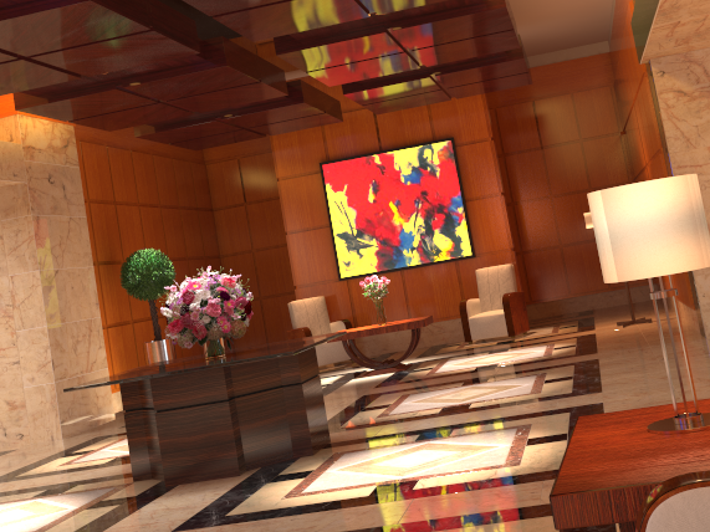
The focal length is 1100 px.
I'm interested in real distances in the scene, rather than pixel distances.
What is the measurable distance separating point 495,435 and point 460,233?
8616mm

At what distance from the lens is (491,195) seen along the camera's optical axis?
51.1 feet

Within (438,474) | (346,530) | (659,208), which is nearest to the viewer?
(659,208)

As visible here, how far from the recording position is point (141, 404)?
26.1 feet

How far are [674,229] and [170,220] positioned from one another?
1406cm

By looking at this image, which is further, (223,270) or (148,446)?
(223,270)

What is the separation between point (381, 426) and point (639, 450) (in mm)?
5470

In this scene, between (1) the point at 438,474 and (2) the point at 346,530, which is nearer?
(2) the point at 346,530

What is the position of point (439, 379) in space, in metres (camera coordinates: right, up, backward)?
(0.84, -1.12, -11.13)

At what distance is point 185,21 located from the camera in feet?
30.3

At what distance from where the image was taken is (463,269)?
15683 millimetres

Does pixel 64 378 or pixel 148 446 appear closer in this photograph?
pixel 148 446

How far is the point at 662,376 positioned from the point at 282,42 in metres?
4.47

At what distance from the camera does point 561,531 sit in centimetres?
454

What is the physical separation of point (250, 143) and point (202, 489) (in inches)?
471

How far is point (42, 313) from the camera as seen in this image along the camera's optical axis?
39.0ft

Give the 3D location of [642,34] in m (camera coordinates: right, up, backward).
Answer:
(2.59, 2.08, -9.71)

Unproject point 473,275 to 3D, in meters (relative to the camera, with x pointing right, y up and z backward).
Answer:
(1.67, -0.13, -15.65)

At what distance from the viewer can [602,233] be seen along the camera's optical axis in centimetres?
331

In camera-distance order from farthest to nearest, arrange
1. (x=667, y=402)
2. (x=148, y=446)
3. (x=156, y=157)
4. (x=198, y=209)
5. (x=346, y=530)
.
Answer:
1. (x=198, y=209)
2. (x=156, y=157)
3. (x=148, y=446)
4. (x=667, y=402)
5. (x=346, y=530)

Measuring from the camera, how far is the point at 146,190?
15962 mm

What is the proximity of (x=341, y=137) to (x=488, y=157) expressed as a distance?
7.10ft

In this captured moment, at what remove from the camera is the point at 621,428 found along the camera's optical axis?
3.50 meters
